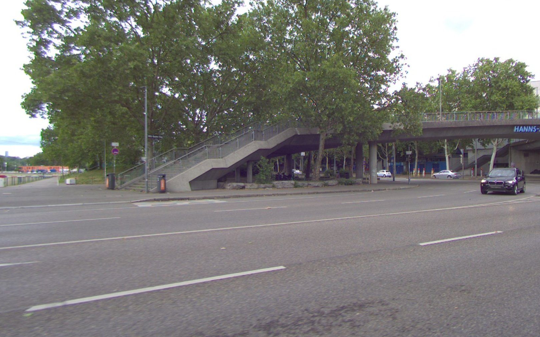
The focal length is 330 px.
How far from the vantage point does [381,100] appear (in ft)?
93.4

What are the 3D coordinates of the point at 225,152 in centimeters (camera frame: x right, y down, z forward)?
(-315, -109, 2372)

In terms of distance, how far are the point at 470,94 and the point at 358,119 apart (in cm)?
4498

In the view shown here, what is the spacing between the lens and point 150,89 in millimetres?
23184

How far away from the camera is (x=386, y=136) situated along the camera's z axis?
32.7 m

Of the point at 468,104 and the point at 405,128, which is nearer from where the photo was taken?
the point at 405,128

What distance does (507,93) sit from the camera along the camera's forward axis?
171ft

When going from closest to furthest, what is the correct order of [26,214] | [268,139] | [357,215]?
1. [357,215]
2. [26,214]
3. [268,139]

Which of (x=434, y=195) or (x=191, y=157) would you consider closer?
(x=434, y=195)

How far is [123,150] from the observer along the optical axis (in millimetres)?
42653

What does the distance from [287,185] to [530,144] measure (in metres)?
53.5

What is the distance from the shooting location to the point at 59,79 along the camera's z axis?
788 inches

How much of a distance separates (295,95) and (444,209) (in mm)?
12982

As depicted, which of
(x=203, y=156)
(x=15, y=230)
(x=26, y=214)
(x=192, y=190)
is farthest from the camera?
(x=203, y=156)

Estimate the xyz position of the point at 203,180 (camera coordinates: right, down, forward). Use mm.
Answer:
(-4576, 764, 22961)

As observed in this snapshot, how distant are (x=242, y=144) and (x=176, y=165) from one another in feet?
15.9

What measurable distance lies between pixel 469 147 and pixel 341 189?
211ft

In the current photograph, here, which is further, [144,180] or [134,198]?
[144,180]

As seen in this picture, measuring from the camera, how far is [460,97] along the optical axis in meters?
57.8

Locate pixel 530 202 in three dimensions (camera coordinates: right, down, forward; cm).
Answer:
(1049, 133, 1281)

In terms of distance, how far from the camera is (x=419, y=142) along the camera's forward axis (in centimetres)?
6903

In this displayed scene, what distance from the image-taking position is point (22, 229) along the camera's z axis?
25.0ft

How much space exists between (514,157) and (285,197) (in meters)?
64.0
